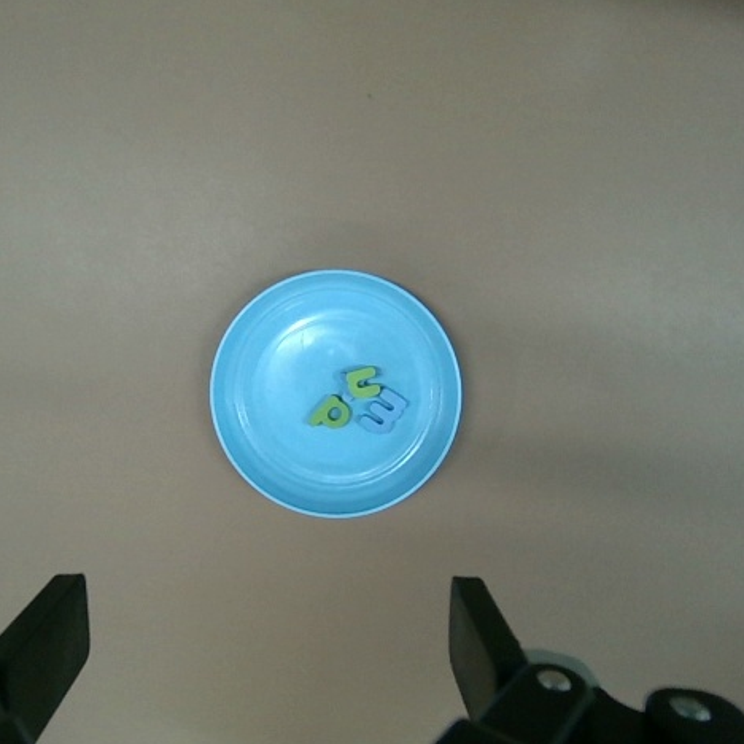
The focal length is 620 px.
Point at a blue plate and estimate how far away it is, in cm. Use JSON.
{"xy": [336, 380], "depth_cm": 50.6}
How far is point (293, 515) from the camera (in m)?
0.531
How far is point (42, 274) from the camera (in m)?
0.521
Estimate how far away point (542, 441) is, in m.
0.506
